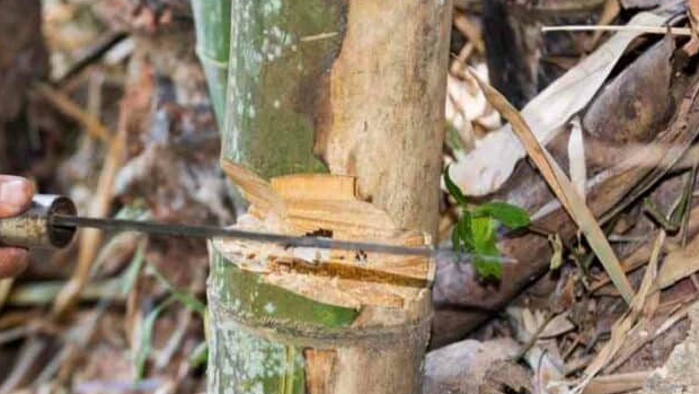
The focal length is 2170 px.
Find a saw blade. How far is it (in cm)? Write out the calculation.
Location: (235, 235)
Edges: (51, 218), (432, 252)
Size in pixels = √((432 − 51)² + (252 − 218)²) = 383 px
Real size ≈ 18.9 cm
Distance from the camera = focal length × real size / size in pixels = 2170 × 18.9 / 383 = 107.1 cm
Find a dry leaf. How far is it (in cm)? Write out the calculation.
Location: (545, 111)
Edges: (461, 187), (653, 14)
Size in pixels = √((653 − 461)² + (187 − 14)²) = 258 px
Real size ≈ 14.7 cm
Distance from the camera = focal length × real size / size in pixels = 2170 × 14.7 / 258 = 123.6 cm
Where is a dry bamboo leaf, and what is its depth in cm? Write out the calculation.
Location: (564, 192)
Edges: (478, 77), (633, 296)
Size in pixels = √((633 − 478)² + (296 − 77)²) = 268 px
Real size ≈ 14.9 cm
Distance from the camera = focal length × real size / size in pixels = 2170 × 14.9 / 268 = 120.6 cm
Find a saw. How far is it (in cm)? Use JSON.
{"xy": [67, 219], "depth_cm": 112.3}
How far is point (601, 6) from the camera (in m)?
1.290
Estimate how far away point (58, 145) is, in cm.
207.7
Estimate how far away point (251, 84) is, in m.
1.085
